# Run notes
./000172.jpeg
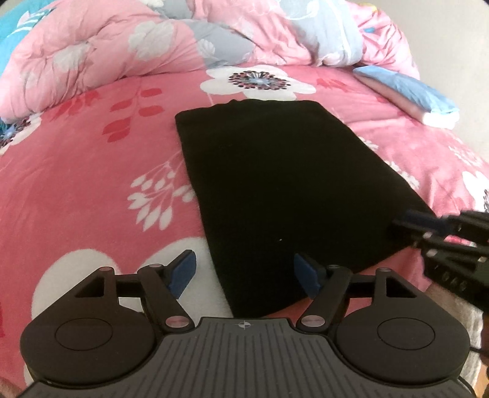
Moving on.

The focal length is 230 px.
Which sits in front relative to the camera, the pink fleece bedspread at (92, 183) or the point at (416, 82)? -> the pink fleece bedspread at (92, 183)
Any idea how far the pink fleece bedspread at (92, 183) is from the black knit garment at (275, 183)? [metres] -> about 0.197 metres
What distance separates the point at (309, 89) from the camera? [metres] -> about 0.442 metres
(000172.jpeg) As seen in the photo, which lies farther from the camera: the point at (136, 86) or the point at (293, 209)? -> the point at (136, 86)
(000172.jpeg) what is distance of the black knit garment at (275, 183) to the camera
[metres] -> about 0.213 metres
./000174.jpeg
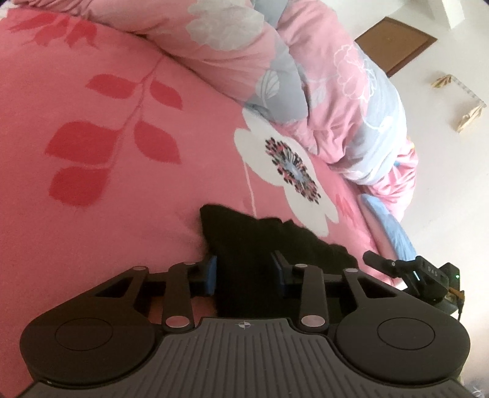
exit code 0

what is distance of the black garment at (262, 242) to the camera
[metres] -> about 0.168 metres
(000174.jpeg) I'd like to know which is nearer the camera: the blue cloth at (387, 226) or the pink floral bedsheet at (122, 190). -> the pink floral bedsheet
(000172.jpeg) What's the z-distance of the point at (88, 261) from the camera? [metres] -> about 0.155 metres
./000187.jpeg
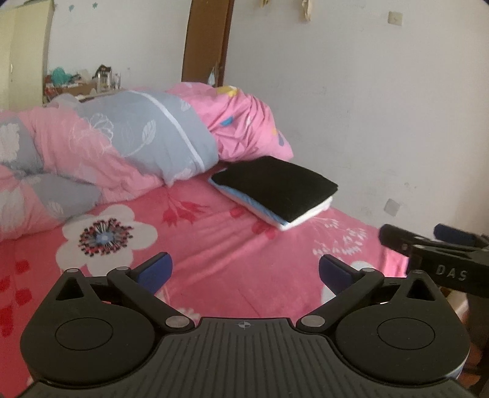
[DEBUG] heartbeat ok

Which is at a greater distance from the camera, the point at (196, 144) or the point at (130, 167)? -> the point at (196, 144)
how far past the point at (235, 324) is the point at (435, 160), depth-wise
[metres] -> about 0.802 metres
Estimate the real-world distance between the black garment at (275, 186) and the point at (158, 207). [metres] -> about 0.305 metres
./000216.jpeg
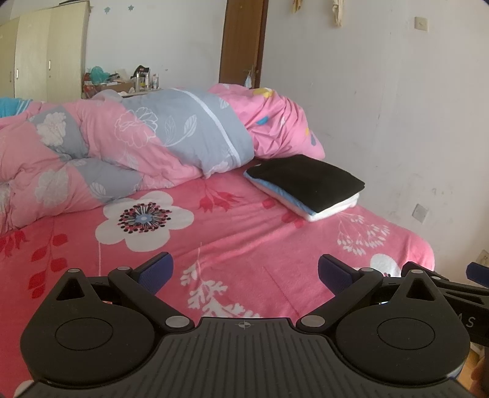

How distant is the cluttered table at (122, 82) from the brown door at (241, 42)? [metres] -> about 1.200 metres
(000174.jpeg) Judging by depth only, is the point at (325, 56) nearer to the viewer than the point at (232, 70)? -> no
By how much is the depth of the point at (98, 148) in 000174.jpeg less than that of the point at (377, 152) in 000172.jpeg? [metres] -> 0.157 metres
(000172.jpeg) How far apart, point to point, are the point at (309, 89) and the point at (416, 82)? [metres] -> about 0.368 metres
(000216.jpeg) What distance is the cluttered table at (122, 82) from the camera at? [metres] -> about 1.577 metres
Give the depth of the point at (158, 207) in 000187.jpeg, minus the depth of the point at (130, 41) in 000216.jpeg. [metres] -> -1.071 metres
